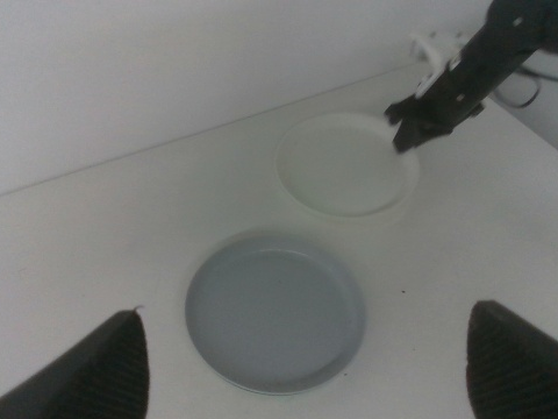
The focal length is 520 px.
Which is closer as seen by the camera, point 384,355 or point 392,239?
point 384,355

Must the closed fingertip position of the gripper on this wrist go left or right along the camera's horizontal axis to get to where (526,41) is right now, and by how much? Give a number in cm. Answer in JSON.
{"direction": "right", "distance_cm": 21.8}

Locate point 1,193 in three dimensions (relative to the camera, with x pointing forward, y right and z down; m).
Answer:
(0.637, -0.328, -0.019)

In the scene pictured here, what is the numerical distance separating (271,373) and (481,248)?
299 millimetres

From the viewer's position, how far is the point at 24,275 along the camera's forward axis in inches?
22.40

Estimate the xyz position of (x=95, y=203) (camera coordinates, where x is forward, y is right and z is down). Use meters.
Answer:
(0.637, -0.218, -0.008)

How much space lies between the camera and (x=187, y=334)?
0.533 meters

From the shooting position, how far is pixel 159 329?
53.5 cm

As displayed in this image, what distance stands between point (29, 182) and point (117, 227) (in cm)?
12.9

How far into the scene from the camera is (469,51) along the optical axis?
53.4cm

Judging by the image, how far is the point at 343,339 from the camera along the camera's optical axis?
1.762 ft

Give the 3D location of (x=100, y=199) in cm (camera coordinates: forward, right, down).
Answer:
(64.1, -21.4, -1.2)

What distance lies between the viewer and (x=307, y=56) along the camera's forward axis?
0.744 meters

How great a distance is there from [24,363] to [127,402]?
1.524 ft

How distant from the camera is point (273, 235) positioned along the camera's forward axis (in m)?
0.606

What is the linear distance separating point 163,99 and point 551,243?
20.15 inches

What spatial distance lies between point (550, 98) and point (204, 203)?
63.2 cm

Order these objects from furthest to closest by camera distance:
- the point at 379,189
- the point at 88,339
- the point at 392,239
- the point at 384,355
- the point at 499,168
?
the point at 499,168, the point at 379,189, the point at 392,239, the point at 384,355, the point at 88,339

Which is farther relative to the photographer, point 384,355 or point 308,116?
point 308,116

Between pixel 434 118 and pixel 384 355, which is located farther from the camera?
pixel 434 118

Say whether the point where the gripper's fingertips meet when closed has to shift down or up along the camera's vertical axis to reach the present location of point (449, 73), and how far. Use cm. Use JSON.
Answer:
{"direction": "up", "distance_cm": 17.4}

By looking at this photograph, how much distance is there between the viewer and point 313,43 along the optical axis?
73.2cm

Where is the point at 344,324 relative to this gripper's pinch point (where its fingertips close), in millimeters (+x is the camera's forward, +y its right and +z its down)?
(430, 61, 91)

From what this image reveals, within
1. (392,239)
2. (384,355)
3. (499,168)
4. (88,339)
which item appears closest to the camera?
(88,339)

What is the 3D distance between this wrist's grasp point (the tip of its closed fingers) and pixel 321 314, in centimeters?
44.4

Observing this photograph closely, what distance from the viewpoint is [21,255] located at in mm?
584

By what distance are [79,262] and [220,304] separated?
16.3 cm
